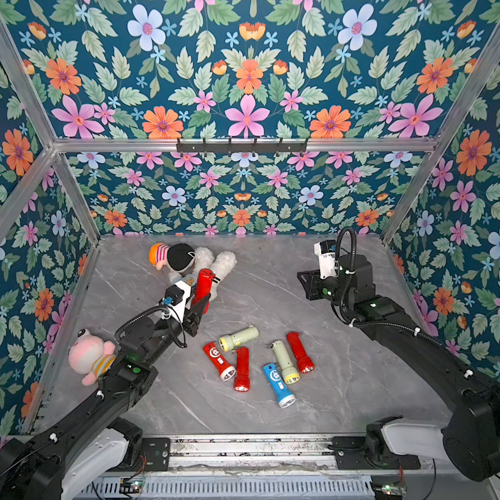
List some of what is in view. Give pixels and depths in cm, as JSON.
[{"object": "red flashlight white logo", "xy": [227, 373], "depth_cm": 85.1}, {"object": "black hook rail", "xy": [296, 145], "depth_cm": 93.1}, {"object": "blue flashlight", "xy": [286, 399], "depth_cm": 79.6}]
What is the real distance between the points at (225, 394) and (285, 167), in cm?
74.4
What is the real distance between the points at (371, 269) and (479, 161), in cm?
52.3
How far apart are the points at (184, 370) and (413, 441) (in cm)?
57.2
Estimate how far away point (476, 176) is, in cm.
82.9
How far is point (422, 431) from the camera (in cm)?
54.3
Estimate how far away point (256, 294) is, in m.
1.06
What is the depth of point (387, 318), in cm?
57.2
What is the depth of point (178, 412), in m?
0.82
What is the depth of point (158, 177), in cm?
105.1
